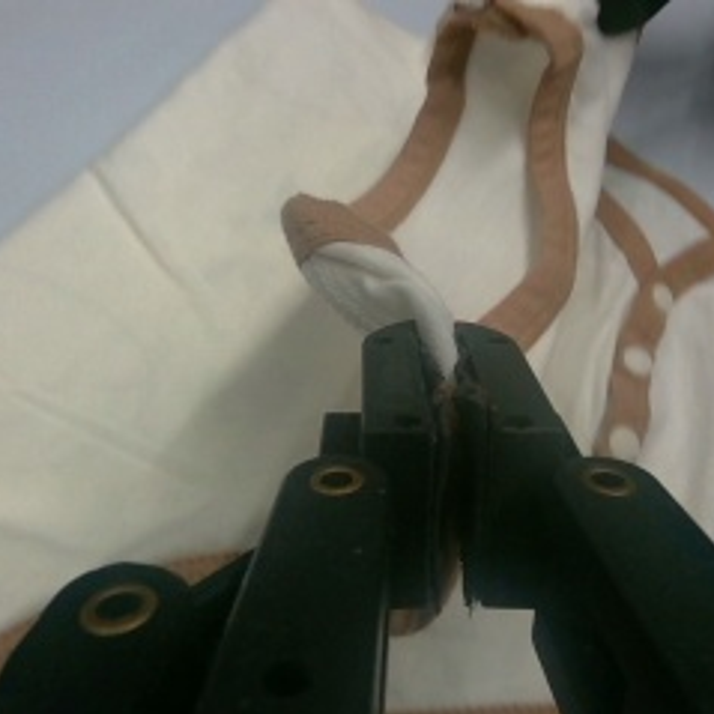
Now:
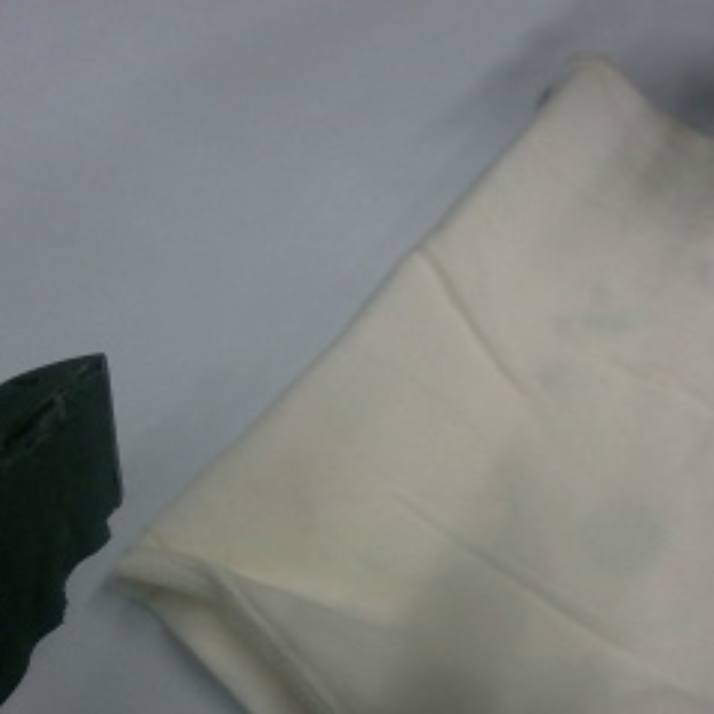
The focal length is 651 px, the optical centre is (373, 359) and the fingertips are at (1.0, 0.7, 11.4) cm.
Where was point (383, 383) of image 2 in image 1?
[26, 294]
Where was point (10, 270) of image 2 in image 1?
out of view
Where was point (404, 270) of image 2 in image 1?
[70, 187]
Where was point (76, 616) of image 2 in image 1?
out of view
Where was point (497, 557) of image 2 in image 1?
[121, 437]
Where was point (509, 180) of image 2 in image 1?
[195, 90]
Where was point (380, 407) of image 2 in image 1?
[18, 316]
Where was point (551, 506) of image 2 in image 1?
[190, 384]
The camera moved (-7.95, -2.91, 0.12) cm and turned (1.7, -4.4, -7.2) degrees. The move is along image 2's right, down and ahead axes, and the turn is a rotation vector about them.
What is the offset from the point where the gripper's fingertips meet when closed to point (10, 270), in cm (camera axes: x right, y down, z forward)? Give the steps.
In image 1: out of view, so can't triangulate
Depth ≈ 21.3 cm
Right of the camera = (x − centre x) × depth ÷ focal length = (10 − 373) × 21.3 ÷ 651 = -11.9 cm
Down from the camera = (y − centre y) × depth ÷ focal length = (270 − 359) × 21.3 ÷ 651 = -2.9 cm
From the fingertips = (right, down, depth) − fingertips = (-11.9, -2.9, 21.3) − (1.0, 0.7, 11.4) = (-12.9, -3.6, 9.9) cm
Would closing now pinch that exact spot? no
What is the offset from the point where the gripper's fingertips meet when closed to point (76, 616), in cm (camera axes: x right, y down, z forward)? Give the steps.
In image 1: out of view, so can't triangulate
Depth ≈ 15.0 cm
Right of the camera = (x − centre x) × depth ÷ focal length = (76 − 373) × 15.0 ÷ 651 = -6.8 cm
Down from the camera = (y − centre y) × depth ÷ focal length = (616 − 359) × 15.0 ÷ 651 = 5.9 cm
From the fingertips = (right, down, depth) − fingertips = (-6.8, 5.9, 15.0) − (1.0, 0.7, 11.4) = (-7.8, 5.2, 3.6) cm
Would closing now pinch that exact spot? no
